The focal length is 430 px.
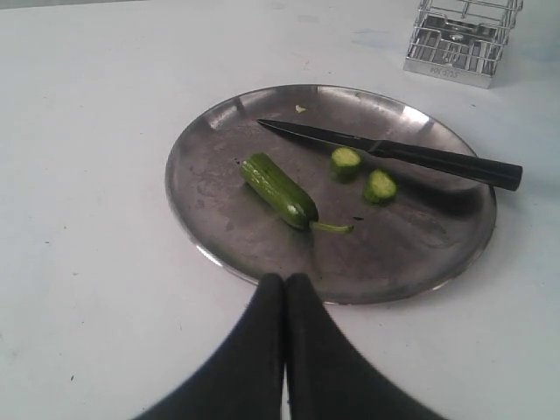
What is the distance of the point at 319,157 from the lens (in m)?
0.376

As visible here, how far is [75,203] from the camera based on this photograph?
32.4 centimetres

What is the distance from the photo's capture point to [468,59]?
1.728 ft

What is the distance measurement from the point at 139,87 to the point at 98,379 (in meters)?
0.319

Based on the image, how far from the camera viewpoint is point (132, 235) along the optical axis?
0.995ft

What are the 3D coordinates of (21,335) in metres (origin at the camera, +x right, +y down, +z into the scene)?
(-0.144, 0.081, 0.243)

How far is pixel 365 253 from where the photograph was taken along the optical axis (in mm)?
299

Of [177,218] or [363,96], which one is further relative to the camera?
[363,96]

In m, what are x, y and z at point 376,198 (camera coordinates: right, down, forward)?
(0.076, 0.006, 0.335)

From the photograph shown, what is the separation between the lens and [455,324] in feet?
0.863

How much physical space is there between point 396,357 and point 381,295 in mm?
39

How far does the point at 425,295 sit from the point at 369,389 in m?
0.228

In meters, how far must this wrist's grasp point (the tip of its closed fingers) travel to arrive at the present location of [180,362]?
0.143

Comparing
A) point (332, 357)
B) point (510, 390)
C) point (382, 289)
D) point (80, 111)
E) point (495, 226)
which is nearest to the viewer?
point (332, 357)

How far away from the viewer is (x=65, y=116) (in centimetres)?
41.2

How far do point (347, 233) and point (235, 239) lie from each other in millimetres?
81

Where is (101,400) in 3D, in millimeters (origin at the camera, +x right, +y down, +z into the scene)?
(-89, 105, 219)

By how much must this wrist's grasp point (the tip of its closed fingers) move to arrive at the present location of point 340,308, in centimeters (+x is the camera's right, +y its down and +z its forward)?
(3.7, 4.1, 14.6)

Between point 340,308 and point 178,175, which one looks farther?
point 178,175

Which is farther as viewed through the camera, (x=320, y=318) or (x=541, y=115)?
(x=541, y=115)

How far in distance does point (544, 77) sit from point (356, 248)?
397mm

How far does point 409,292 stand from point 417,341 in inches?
1.16

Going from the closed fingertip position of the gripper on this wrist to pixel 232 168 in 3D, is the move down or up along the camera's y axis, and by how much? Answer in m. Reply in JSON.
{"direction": "up", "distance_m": 0.051}

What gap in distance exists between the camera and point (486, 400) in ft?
0.750

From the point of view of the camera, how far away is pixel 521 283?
290 millimetres

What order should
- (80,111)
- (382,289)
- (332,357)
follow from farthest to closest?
(80,111), (382,289), (332,357)

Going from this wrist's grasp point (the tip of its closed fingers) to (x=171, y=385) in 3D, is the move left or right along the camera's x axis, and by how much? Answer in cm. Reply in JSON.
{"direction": "left", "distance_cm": 5.8}
